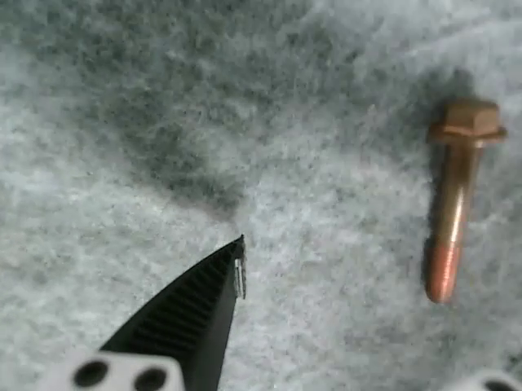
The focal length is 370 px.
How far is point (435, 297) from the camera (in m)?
0.139
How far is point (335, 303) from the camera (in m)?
0.145
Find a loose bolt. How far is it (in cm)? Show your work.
Position in the image: (457, 213)
Edges: (423, 264), (478, 98)
Size in pixels = √((478 - 423)² + (264 - 98)²) = 175 px
Real size ≈ 6.2 cm
Depth = focal length · real size / size in pixels = 370 · 6.2 / 175 = 13.1 cm
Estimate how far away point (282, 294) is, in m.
0.143
